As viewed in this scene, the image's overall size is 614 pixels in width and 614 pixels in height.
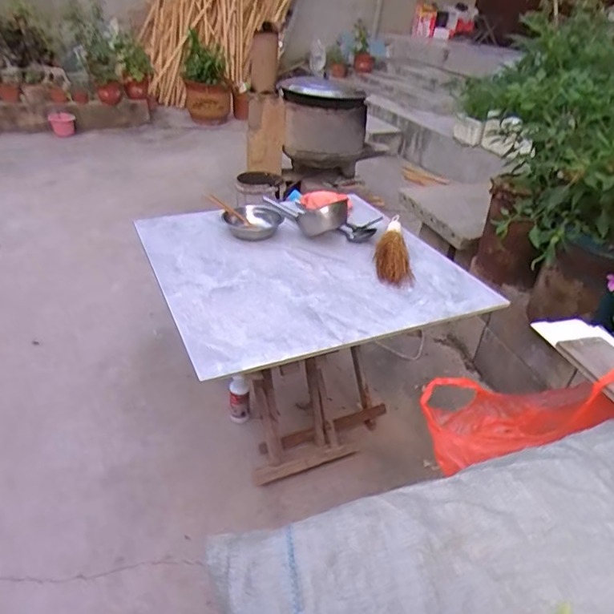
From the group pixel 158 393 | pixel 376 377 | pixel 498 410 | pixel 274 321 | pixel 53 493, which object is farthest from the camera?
pixel 376 377

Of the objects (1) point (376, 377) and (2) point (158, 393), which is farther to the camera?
(1) point (376, 377)

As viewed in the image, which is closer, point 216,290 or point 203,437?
point 216,290

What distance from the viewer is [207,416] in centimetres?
145.7

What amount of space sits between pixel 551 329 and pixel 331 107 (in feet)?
7.083

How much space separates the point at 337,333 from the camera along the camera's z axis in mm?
1060

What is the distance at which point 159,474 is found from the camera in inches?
51.06

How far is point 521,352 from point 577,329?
92.0cm

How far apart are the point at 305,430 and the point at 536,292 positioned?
2.628 feet

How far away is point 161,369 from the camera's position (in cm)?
162.1

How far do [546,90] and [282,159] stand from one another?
1773 mm

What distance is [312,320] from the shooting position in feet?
3.593

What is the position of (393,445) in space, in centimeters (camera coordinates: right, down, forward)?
(26.7, 42.8, 150.9)

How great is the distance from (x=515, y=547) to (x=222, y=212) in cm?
119.5

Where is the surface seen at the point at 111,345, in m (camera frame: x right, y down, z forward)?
(-0.705, 0.137, 1.753)

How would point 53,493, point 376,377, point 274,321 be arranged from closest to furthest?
point 274,321, point 53,493, point 376,377

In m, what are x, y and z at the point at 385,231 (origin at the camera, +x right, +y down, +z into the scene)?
(0.234, -0.224, 1.441)

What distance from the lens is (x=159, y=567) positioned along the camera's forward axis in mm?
1147

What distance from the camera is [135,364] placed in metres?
1.626

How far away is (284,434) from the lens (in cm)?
139.3

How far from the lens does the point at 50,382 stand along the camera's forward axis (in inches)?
61.83

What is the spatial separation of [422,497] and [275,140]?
2.434m

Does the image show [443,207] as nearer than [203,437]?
No
